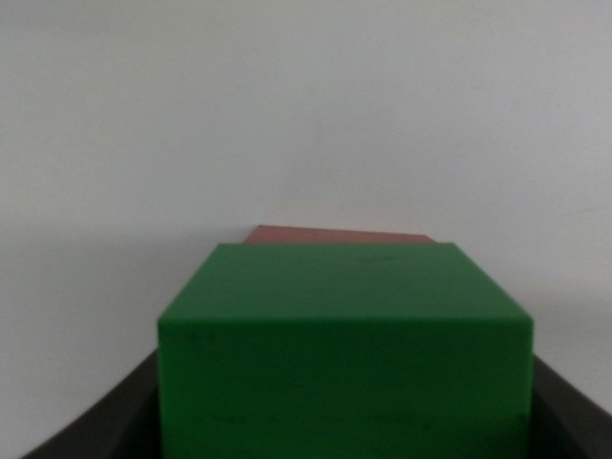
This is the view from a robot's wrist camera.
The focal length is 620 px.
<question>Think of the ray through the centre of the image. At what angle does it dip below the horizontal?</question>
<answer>85 deg.</answer>
